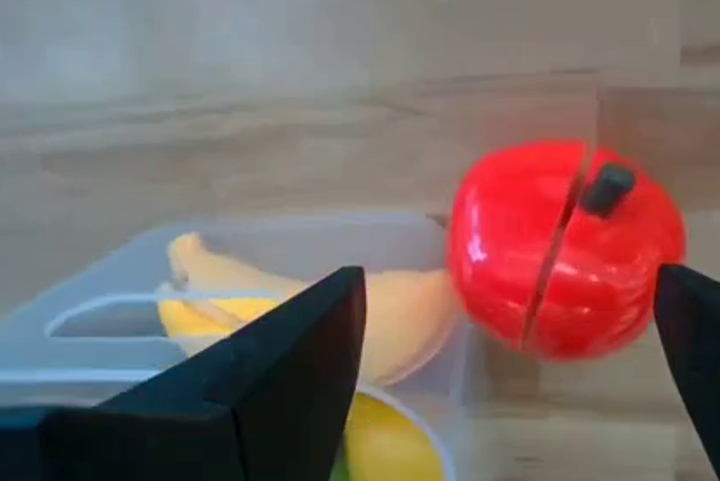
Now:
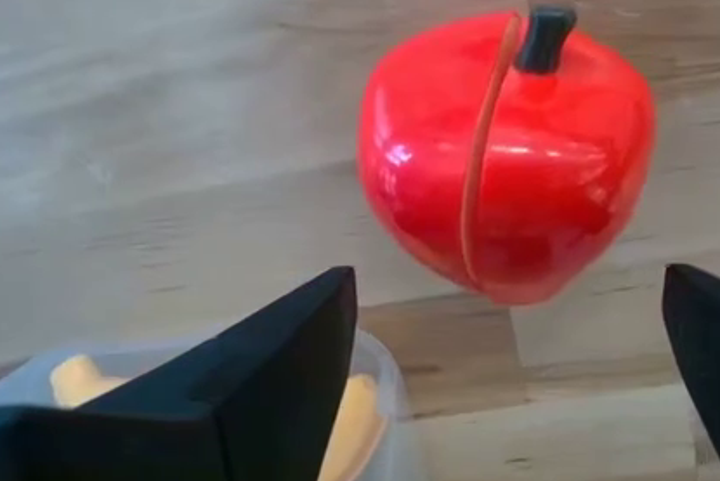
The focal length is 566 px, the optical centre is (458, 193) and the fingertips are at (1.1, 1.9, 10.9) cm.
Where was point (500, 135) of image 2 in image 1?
[564, 258]
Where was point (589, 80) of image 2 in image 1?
[635, 224]
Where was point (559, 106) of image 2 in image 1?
[610, 244]
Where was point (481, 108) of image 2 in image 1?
[550, 234]
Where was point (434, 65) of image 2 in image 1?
[517, 189]
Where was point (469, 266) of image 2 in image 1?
[526, 344]
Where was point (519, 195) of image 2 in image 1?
[573, 304]
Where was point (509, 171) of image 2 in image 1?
[568, 286]
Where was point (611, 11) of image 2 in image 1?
[667, 134]
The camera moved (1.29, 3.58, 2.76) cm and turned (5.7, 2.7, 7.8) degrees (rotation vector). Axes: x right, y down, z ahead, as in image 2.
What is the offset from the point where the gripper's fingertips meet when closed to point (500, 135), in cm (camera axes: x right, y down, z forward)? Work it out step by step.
In image 1: (564, 258)
Lens distortion: small
Without the rotation = (564, 258) rotated by (-5.7, -2.7, -7.8) degrees = (550, 302)
Disparity in y = 302 - 135 = 167 px
Pixels from centre = 302 - 193 = 109 px
Depth = (focal length * move down - pixels from centre * move ahead) / disparity = (566 * 3.58 - 109 * 2.76) / 167 = (2026.28 - 300.84) / 167 = 1725.44 / 167 = 10.3 cm
Right of the camera = (x - centre x) * depth / focal length = (500 - 458) * 10.3 / 566 = 0.8 cm
Down from the camera = (y - centre y) * depth / focal length = (135 - 193) * 10.3 / 566 = -1.1 cm
From the fingertips = (right, down, depth) - fingertips = (0.8, -1.1, 10.3) - (1.1, 1.9, 10.9) = (-0.3, -3.0, -0.6) cm
Is that point where the fingertips would close? no
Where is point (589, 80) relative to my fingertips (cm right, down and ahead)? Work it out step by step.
In image 1: (635, 224)
Lens distortion: small
Without the rotation = (635, 224) rotated by (-5.7, -2.7, -7.8) degrees = (614, 257)
Disparity in y = 257 - 80 = 177 px
Pixels from centre = 257 - 193 = 64 px
Depth = (focal length * move down - pixels from centre * move ahead) / disparity = (566 * 3.58 - 64 * 2.76) / 177 = (2026.28 - 176.64) / 177 = 1849.64 / 177 = 10.4 cm
Right of the camera = (x - centre x) * depth / focal length = (589 - 458) * 10.4 / 566 = 2.4 cm
Down from the camera = (y - centre y) * depth / focal length = (80 - 193) * 10.4 / 566 = -2.1 cm
From the fingertips = (right, down, depth) - fingertips = (2.4, -2.1, 10.4) - (1.1, 1.9, 10.9) = (1.3, -4.0, -0.5) cm
Is that point where the fingertips would close? no
